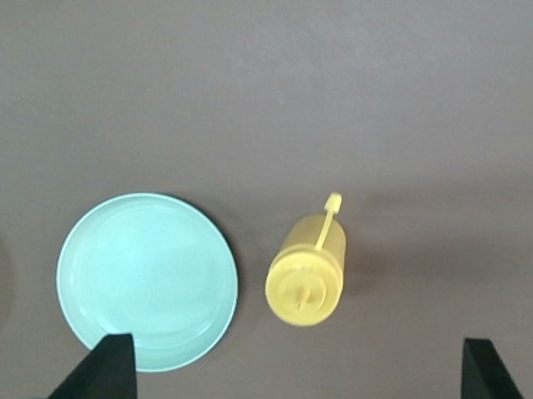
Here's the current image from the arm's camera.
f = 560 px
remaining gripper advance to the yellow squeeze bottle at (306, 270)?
Approx. 27 cm

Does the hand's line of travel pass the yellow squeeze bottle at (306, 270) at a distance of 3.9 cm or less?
No

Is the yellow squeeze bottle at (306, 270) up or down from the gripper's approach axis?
Down

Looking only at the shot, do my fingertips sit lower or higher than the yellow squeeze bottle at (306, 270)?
Lower

